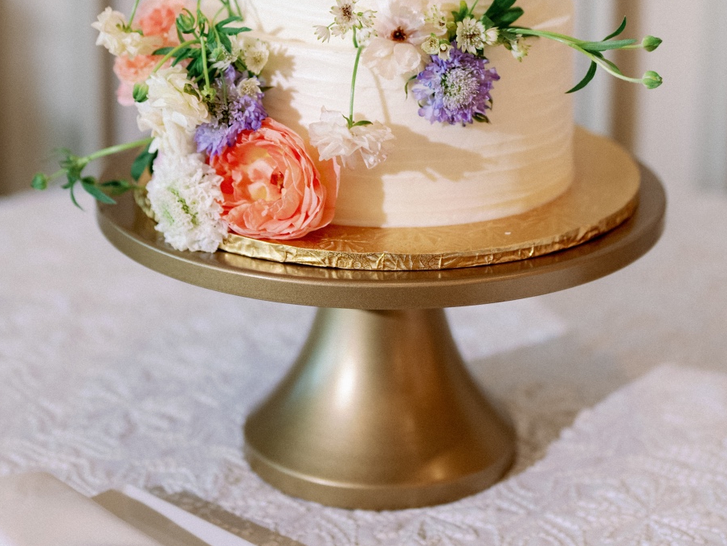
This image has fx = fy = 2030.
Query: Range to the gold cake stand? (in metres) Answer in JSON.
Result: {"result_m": 1.35}
